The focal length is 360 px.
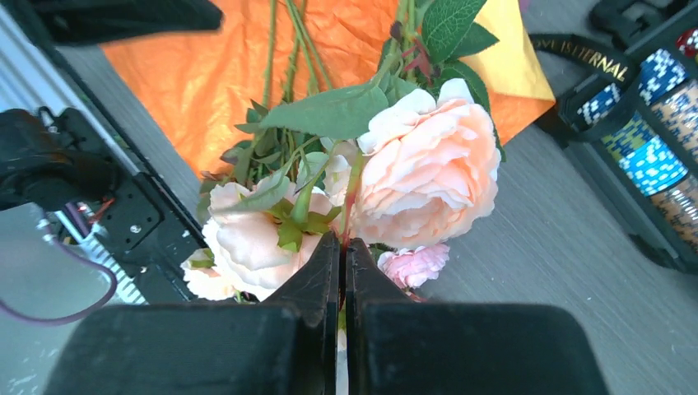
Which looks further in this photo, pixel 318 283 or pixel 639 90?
pixel 639 90

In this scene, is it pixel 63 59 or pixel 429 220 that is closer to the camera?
pixel 429 220

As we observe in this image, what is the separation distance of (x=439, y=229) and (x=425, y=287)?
0.980 ft

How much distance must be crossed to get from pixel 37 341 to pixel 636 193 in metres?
0.731

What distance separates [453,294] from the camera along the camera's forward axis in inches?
15.97

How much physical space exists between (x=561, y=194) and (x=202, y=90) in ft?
1.456

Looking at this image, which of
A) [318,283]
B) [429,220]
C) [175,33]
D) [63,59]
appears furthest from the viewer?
[63,59]

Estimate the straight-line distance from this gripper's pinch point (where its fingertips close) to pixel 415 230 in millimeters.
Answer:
32

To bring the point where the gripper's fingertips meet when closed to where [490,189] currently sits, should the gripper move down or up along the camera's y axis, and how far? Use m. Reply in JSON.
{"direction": "up", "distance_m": 0.020}

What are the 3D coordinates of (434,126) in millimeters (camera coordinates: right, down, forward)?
(29, -25, 124)

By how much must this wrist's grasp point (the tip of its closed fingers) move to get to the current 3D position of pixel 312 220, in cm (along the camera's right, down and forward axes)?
(-1.3, -0.8, 0.2)

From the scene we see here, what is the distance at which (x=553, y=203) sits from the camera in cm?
39.2

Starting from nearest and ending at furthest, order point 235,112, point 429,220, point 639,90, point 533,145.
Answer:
point 429,220
point 639,90
point 533,145
point 235,112

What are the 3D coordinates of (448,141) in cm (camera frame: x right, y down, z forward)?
(3.4, -2.0, 12.5)

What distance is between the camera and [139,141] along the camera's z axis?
0.459 metres

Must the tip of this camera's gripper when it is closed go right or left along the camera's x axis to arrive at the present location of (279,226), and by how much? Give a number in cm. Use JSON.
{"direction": "left", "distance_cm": 2.7}

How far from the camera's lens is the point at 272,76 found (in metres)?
0.431

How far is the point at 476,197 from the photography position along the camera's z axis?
0.126 metres

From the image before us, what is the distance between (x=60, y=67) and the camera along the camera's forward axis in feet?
1.553

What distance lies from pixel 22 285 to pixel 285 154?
1.351ft

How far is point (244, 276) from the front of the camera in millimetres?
147

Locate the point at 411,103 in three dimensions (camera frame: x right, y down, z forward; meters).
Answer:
(0.022, -0.035, 0.130)

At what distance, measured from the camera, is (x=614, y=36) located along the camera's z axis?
0.348 metres

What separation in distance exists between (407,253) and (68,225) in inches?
17.70

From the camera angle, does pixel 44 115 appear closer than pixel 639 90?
No

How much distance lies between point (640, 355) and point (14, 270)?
30.59 inches

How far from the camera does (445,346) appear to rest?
32 mm
